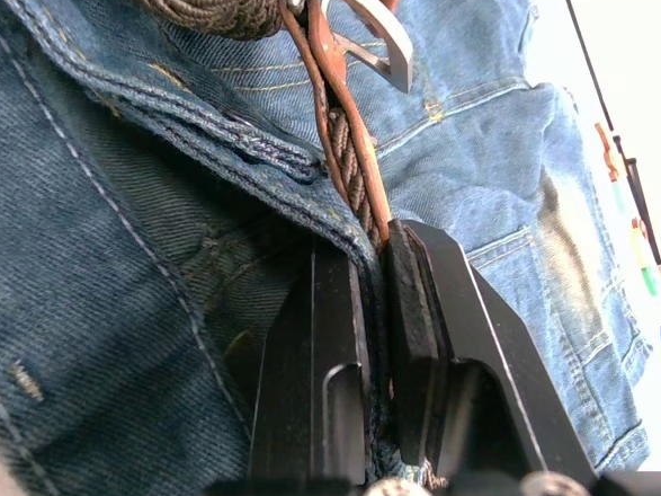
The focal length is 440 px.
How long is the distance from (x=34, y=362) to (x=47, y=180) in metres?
0.035

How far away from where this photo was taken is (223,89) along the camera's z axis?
120mm

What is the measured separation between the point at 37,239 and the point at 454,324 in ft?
0.248

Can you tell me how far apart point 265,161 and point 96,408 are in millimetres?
55

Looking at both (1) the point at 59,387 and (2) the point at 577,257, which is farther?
(2) the point at 577,257

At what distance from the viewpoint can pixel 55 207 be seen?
0.281ft

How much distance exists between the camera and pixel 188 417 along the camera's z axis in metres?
0.084

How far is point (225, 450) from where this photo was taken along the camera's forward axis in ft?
0.278

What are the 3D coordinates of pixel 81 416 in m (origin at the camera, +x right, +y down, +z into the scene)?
(-0.043, 0.029, 0.076)

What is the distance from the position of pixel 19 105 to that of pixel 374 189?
0.072 meters

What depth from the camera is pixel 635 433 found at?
269mm

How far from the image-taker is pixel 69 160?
0.291 feet

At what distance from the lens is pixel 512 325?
65 mm

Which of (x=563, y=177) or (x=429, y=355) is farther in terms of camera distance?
(x=563, y=177)

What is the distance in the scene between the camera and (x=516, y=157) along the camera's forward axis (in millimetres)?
261

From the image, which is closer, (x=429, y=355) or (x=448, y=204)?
(x=429, y=355)

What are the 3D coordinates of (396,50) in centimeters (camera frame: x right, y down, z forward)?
(1.5, -4.6, 10.1)

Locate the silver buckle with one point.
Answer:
(371, 35)
